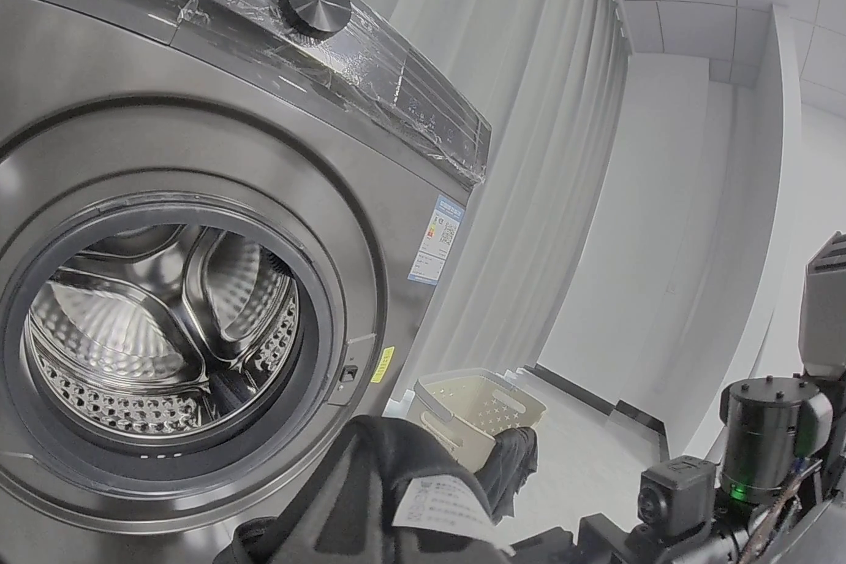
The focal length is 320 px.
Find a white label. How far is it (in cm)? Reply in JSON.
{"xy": [448, 213], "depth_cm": 41.4}
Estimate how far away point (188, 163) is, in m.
0.211
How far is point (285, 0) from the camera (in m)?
0.192
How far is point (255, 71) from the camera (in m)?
0.208
